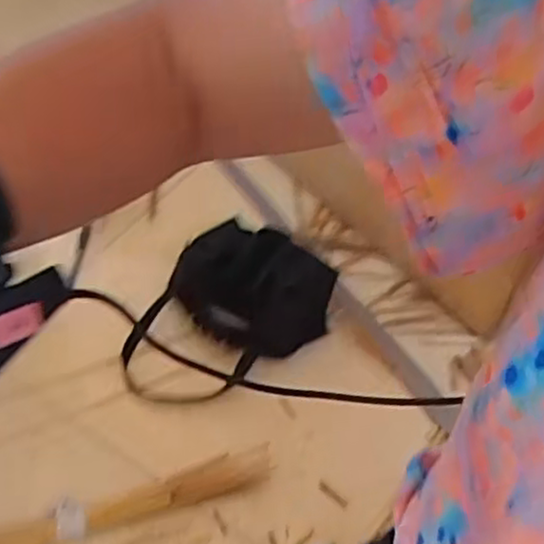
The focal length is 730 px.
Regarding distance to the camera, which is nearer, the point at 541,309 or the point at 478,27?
the point at 478,27

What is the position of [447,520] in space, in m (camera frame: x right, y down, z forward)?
(0.078, 0.112, 0.327)

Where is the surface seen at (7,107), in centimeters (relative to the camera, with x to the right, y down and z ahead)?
(-10.0, -6.2, 27.4)

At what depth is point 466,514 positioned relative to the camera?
31.7cm

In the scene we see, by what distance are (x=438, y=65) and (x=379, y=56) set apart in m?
0.021

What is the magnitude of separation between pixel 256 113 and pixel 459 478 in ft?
0.601

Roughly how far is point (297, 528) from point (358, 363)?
0.732 feet

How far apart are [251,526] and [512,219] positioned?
577 mm

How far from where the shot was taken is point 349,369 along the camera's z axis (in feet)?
2.953

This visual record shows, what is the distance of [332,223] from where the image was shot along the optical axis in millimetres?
1052

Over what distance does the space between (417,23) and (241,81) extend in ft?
0.289

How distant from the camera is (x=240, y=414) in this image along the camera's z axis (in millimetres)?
867

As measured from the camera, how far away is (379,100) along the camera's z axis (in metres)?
0.269

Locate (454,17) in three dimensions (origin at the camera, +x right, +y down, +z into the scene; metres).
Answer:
(0.058, -0.081, 0.243)

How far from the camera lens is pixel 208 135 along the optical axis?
0.335m

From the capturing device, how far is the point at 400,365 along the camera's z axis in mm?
913

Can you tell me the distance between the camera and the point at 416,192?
28.2 cm

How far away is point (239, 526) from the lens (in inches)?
30.28

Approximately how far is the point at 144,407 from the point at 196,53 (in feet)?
2.080
